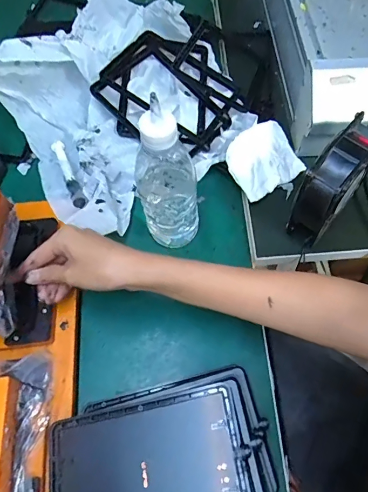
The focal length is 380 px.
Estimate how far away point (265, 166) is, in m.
0.487
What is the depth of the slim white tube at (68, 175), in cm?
49.3
